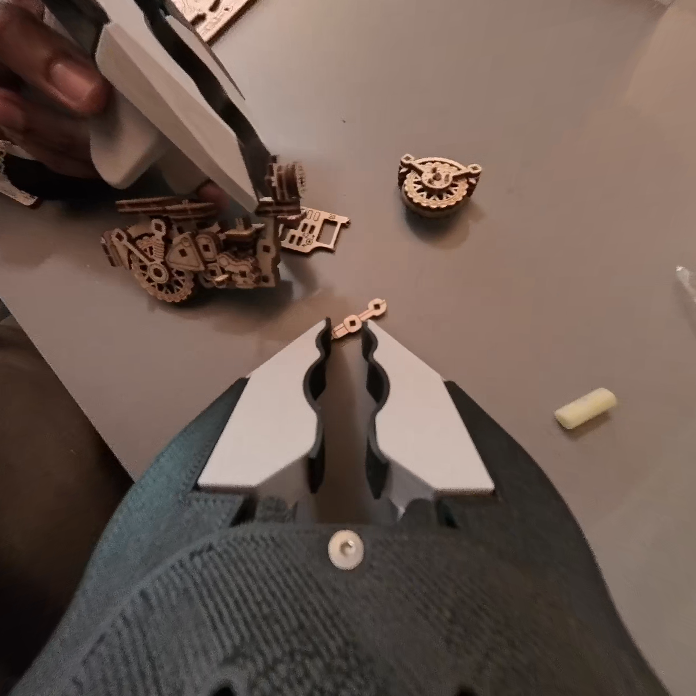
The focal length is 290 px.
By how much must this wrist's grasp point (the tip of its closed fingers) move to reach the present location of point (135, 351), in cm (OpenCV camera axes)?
(-11.5, 1.6, 0.5)

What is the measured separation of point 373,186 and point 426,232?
0.044m

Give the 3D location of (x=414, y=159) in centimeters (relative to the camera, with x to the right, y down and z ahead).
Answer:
(3.7, -10.6, 16.4)

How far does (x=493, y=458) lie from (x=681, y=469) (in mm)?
140

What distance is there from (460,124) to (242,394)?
0.696 feet

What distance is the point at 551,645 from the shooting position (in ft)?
0.132

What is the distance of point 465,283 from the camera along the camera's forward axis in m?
0.161

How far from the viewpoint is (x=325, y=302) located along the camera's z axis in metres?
0.162

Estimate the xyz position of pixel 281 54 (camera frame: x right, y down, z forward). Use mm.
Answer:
(-47, -206, 206)

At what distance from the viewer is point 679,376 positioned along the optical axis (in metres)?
0.145

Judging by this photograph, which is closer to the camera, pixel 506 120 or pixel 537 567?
pixel 537 567

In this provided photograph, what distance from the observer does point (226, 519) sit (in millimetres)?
58

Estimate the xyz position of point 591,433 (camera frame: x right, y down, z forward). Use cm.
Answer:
(11.7, 4.1, 14.1)

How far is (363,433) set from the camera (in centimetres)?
14.5

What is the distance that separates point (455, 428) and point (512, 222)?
147mm

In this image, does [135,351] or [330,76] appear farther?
[330,76]

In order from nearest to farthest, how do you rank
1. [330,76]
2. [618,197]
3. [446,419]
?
[446,419]
[618,197]
[330,76]

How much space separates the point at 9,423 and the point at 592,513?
283 mm

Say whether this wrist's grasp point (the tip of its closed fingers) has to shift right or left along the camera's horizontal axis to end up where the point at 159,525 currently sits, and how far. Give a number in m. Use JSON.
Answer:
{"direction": "left", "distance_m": 0.037}

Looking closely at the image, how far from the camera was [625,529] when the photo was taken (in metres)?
0.130

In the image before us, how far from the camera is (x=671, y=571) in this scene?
0.413 feet

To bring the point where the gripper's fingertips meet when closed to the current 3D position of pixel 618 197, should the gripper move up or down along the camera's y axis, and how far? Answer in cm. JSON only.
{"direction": "up", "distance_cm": 7.4}

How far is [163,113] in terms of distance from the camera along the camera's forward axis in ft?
0.339

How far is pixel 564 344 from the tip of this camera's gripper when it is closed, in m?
0.113

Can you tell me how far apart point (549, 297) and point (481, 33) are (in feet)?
0.649

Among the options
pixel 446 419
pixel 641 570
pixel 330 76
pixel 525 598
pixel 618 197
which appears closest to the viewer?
pixel 525 598

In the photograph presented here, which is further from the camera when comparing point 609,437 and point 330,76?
point 330,76
